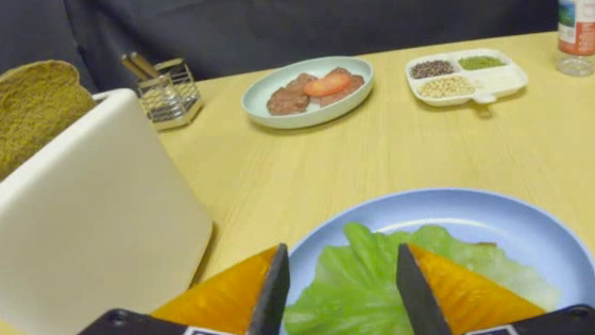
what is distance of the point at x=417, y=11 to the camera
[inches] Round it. 25
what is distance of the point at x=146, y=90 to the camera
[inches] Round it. 21
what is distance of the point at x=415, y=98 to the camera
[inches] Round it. 17
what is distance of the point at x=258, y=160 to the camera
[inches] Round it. 16
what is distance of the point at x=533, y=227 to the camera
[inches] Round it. 7
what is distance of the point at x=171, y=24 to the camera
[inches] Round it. 31
